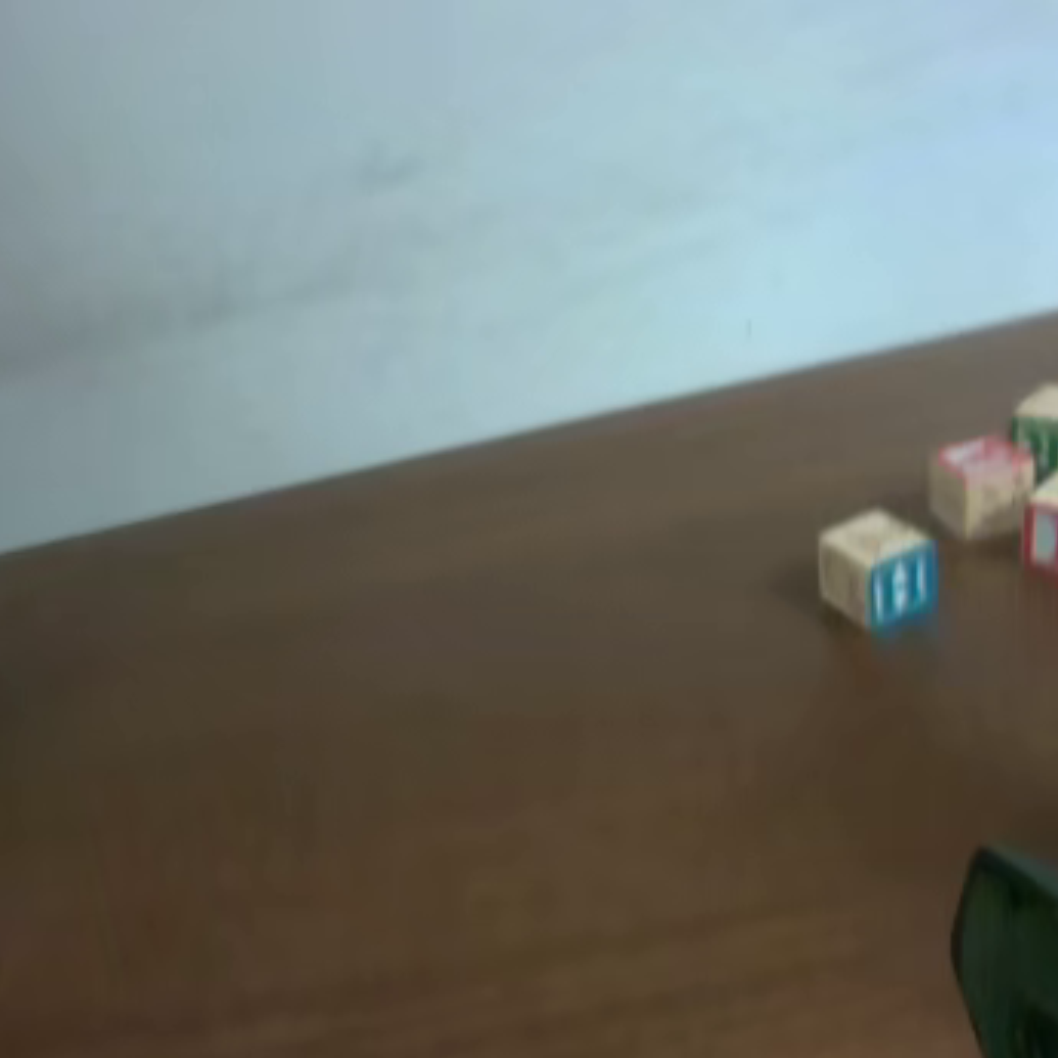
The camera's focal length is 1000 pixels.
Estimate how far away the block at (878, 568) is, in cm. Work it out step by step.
Real span ≈ 4.7 cm
Edge pixels: (878, 510), (878, 627)
Apparent span = 627 − 510 = 117 px
Distance = focal length × real span ÷ apparent span = 1000 × 4.7 ÷ 117 = 40.2 cm
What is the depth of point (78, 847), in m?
0.391
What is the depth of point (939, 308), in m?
0.594
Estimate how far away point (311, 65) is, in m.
0.525
